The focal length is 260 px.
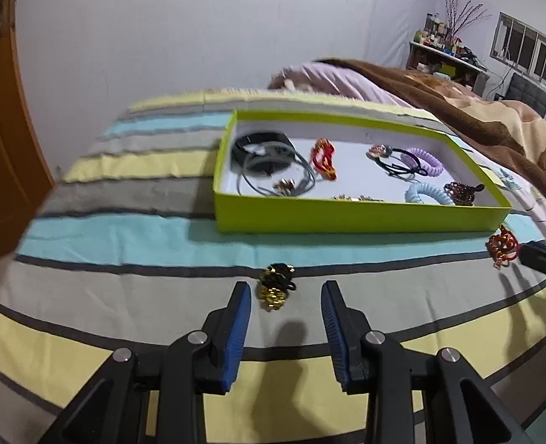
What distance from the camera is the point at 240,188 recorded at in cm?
21.0

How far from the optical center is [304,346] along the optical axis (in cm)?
12.5

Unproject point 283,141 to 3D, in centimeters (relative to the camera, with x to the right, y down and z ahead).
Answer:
(1.0, -7.8, 24.2)

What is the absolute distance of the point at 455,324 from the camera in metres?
0.13

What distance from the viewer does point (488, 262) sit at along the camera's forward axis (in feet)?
0.55

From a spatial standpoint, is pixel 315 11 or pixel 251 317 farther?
pixel 315 11

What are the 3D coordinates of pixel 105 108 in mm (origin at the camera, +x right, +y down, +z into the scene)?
(-777, -518, 918)

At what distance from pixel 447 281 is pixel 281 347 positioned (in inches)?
5.12

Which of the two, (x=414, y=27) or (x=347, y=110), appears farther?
(x=414, y=27)

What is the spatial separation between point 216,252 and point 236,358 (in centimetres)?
9.3

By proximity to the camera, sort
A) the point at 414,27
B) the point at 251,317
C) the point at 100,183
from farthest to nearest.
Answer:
the point at 414,27 → the point at 100,183 → the point at 251,317

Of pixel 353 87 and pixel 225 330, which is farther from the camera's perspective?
pixel 353 87

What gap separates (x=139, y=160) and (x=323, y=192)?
0.624 feet

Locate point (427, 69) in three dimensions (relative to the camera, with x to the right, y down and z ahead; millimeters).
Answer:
(1428, -1433, 1763)

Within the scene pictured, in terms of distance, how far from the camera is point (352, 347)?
0.07 meters

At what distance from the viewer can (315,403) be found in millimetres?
102

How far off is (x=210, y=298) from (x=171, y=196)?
10.2 cm

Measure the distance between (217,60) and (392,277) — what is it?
4.265 feet

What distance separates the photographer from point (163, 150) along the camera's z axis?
0.26 meters

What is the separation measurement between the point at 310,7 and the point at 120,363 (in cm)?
166.9

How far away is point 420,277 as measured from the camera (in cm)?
15.8

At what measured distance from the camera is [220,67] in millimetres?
1113

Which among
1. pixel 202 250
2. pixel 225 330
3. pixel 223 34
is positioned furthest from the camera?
pixel 223 34
